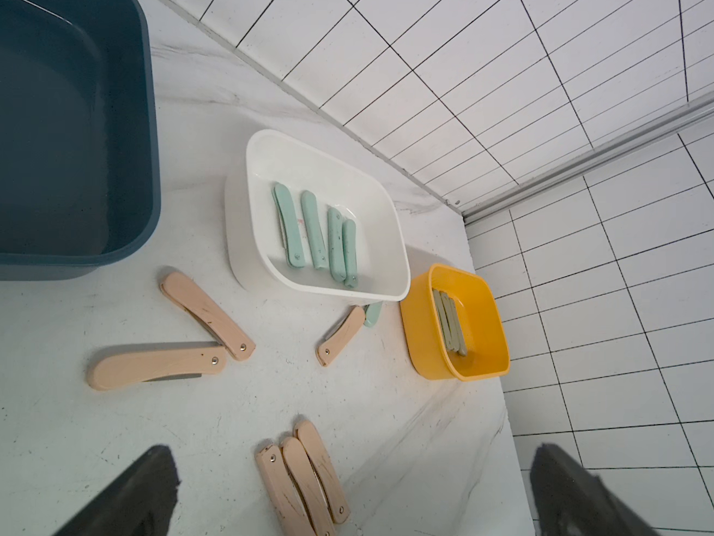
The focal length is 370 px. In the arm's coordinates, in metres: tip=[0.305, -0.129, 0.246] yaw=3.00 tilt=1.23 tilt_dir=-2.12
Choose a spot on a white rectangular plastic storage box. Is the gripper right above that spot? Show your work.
White rectangular plastic storage box: pixel (278, 159)
Going straight down, the gripper lands at: (65, 487)
Offset right in the image ≈ 0.090 m
Offset up in the image ≈ 0.300 m
Image right, in the arm's axes = (cos(yaw), sin(yaw)) = (cos(3.00), sin(3.00)) = (-0.990, 0.141)
Image up, in the arm's axes = (-sin(yaw), cos(yaw)) = (-0.141, -0.990)
Move = offset right × image right + offset up × image up = 0.090 × (-0.990, 0.141) + 0.300 × (-0.141, -0.990) = (-0.131, -0.284) m
Target = tip + move = (0.305, -0.129) + (-0.131, -0.284) = (0.174, -0.413) m
Distance to move = √((-0.131)² + (-0.284)²) = 0.313 m
Lined up (within 0.02 m)? 0.313 ≥ 0.02, so no
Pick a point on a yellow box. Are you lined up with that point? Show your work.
Yellow box: pixel (437, 363)
Going straight down, the gripper lands at: (65, 487)
Offset right in the image ≈ 0.375 m
Offset up in the image ≈ 0.144 m
Image right, in the arm's axes = (cos(yaw), sin(yaw)) = (cos(3.00), sin(3.00)) = (-0.990, 0.141)
Image up, in the arm's axes = (-sin(yaw), cos(yaw)) = (-0.141, -0.990)
Move = offset right × image right + offset up × image up = 0.375 × (-0.990, 0.141) + 0.144 × (-0.141, -0.990) = (-0.392, -0.090) m
Target = tip + move = (0.305, -0.129) + (-0.392, -0.090) = (-0.087, -0.219) m
Distance to move = √((-0.392)² + (-0.090)²) = 0.402 m
Lined up (within 0.02 m)? 0.402 ≥ 0.02, so no
